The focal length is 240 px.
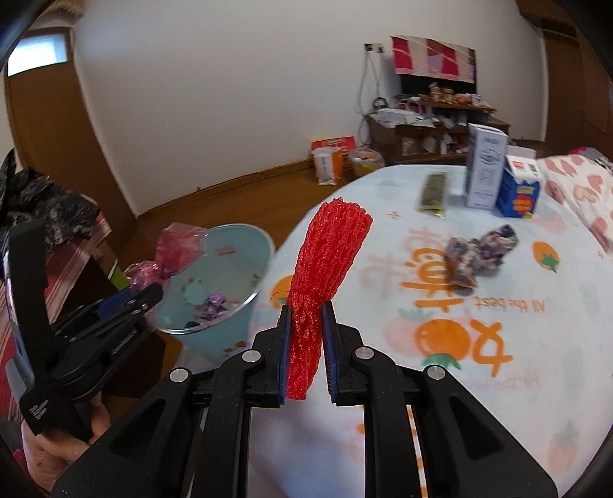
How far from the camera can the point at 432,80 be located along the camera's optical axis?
1.409m

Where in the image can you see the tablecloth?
[498, 383]

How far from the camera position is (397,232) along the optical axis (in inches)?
11.60

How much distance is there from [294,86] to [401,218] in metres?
1.773

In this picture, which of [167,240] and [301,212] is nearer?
[167,240]

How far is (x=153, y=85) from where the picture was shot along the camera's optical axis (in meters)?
1.274

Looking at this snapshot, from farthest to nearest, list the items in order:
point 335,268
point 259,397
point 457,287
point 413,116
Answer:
point 413,116
point 457,287
point 335,268
point 259,397

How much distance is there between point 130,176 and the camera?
173.5 centimetres

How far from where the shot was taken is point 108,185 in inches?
60.66

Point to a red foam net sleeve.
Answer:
[326, 261]

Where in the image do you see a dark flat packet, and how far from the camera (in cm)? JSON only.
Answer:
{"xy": [435, 194], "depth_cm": 32.3}

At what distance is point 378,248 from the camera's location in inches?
10.93

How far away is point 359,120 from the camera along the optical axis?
1.793 metres

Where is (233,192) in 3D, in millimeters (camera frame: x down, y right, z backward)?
(-516, -614, -1967)

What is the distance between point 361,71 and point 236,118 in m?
1.114

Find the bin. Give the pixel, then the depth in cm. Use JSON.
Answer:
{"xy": [234, 245], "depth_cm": 42.5}

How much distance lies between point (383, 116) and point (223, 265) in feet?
5.430

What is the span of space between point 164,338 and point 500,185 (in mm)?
1304

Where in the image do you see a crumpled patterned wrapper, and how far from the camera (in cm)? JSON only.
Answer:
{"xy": [479, 253], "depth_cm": 20.9}

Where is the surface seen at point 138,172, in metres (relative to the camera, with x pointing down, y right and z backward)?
(-0.740, -1.548, -1.738)

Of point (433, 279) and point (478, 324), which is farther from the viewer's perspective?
point (433, 279)

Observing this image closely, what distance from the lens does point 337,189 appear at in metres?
1.647
